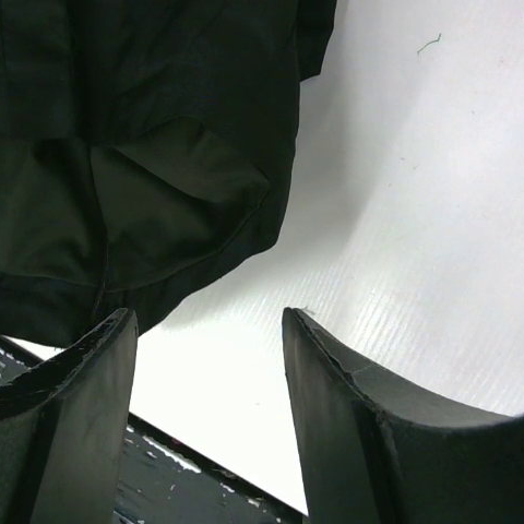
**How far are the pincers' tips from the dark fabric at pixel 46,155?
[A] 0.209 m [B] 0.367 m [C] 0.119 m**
[A]

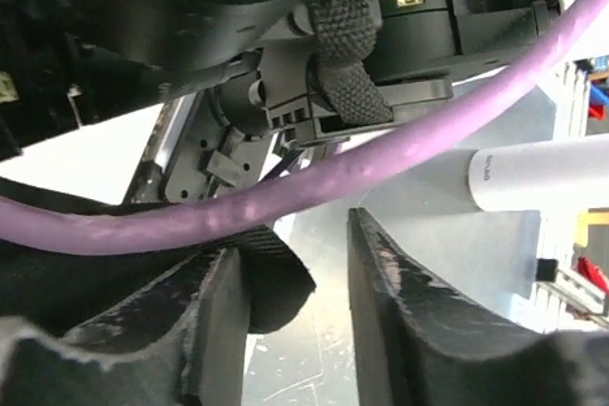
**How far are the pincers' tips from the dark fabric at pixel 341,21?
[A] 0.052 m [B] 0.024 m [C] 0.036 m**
[A]

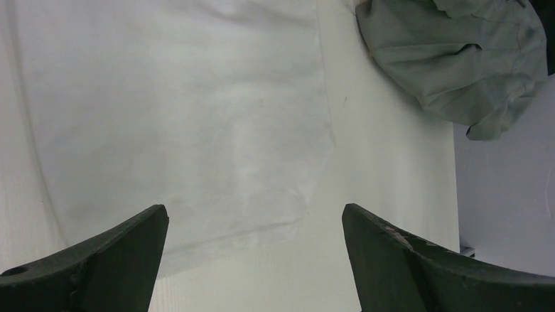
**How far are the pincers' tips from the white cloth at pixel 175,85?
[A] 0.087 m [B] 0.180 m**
[B]

